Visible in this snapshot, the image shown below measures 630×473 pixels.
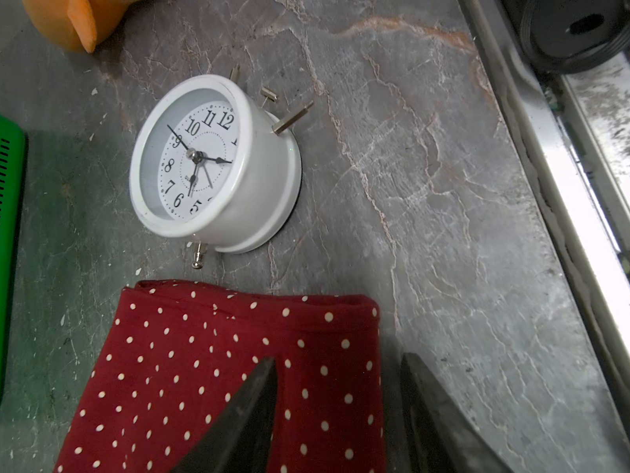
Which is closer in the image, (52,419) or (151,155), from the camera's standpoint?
(151,155)

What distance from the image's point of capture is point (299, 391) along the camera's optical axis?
0.354 ft

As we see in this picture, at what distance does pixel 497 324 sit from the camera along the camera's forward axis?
10.9cm

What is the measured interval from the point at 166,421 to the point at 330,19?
0.243 metres

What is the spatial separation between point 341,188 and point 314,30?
0.106 metres

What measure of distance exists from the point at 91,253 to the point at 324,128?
234mm

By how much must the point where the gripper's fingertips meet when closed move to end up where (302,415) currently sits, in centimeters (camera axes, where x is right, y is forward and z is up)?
(-1.3, 1.0, -1.8)

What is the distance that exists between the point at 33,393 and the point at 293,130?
31.6cm

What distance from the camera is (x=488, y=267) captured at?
4.45 inches

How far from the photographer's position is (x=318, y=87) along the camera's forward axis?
0.543ft

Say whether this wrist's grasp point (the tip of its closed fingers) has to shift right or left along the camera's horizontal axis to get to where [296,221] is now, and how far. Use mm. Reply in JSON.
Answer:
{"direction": "left", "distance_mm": 19}

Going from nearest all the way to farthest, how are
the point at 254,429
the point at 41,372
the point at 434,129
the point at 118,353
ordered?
1. the point at 254,429
2. the point at 434,129
3. the point at 118,353
4. the point at 41,372

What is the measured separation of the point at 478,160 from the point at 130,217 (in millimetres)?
259

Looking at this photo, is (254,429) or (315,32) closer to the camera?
(254,429)

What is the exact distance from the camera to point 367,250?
13.9cm

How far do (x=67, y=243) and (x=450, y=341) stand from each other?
334 millimetres

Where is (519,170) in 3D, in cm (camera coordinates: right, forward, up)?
(9.3, 11.1, 2.8)

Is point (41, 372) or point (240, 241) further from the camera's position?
point (41, 372)

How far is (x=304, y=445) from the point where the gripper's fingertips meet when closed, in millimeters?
31

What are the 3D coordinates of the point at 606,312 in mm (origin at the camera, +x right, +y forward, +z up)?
(112, 92, -28)

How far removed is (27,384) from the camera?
0.880 ft

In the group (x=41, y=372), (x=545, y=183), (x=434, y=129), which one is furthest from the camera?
(x=41, y=372)

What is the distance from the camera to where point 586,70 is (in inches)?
3.90

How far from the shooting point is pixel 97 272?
24.5cm

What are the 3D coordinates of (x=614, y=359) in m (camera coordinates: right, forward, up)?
(0.114, 0.092, -0.044)

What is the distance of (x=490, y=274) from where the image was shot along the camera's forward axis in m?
0.112

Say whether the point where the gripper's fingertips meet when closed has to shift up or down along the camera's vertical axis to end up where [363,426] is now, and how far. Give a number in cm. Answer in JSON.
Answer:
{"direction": "down", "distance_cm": 2.1}
